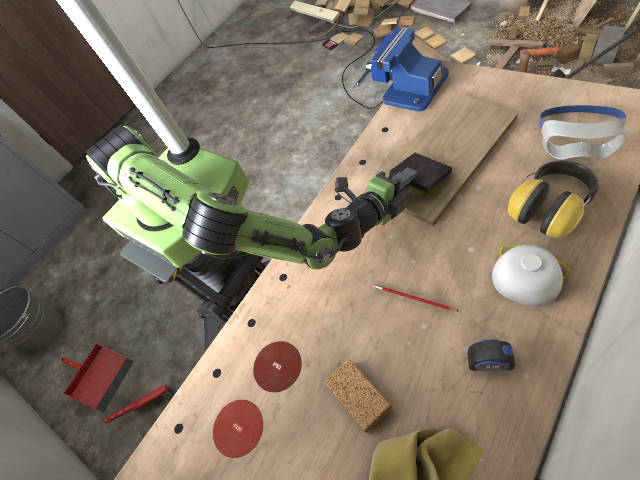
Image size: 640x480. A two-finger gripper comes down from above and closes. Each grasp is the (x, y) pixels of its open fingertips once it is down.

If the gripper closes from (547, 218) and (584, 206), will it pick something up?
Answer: No

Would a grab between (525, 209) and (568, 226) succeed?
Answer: No

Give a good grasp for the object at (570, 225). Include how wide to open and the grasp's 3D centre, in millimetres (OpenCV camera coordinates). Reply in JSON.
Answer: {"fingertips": [[544, 208], [584, 224]], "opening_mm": 73, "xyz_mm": [458, -45, 781]}

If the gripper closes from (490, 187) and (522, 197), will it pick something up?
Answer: No

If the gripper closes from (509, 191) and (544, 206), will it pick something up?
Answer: Yes

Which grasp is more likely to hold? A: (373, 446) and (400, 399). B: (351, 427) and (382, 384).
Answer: B

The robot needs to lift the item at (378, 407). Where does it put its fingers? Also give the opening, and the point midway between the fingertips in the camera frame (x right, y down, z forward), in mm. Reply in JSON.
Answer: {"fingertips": [[341, 412], [375, 379]], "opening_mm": 84, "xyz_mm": [69, 278, 743]}

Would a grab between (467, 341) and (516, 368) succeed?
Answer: Yes

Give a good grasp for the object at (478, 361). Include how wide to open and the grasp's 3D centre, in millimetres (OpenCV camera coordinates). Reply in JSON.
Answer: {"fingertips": [[488, 337], [495, 374]], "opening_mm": 61, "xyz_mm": [287, 193, 696]}

